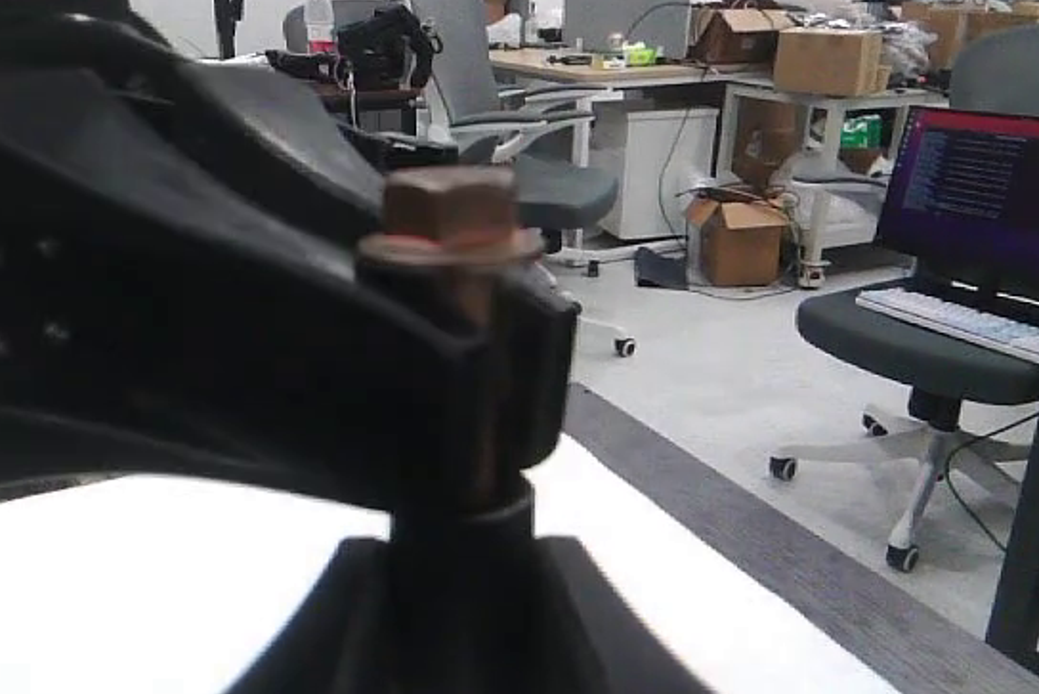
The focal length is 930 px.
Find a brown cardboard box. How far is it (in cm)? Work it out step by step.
Location: (822, 62)
Endpoints: (776, 62), (879, 62)
Size in the image = 879 - 776 = 103 px
Actual size ≈ 32.9 cm
Depth = focal length · actual size / size in the image = 930 · 32.9 / 103 = 297.1 cm
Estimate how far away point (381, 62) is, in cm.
199.8
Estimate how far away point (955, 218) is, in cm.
186.6
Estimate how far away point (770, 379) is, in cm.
261.7
